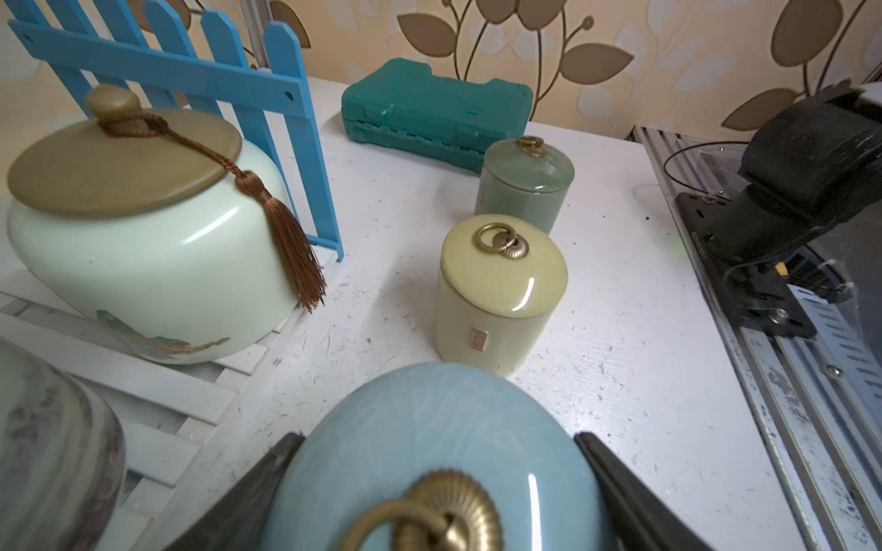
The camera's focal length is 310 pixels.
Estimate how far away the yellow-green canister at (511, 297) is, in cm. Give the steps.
Real size: about 6.9 cm
Endpoints: (438, 277), (554, 310)
Size in the image = sqrt((554 - 438)^2 + (310 - 277)^2) = 121 px
Depth = focal length * real size / size in the image = 310 * 6.9 / 121 = 17.7 cm
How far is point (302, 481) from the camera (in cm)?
7.0
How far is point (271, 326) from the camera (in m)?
0.217
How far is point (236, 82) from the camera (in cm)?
19.1
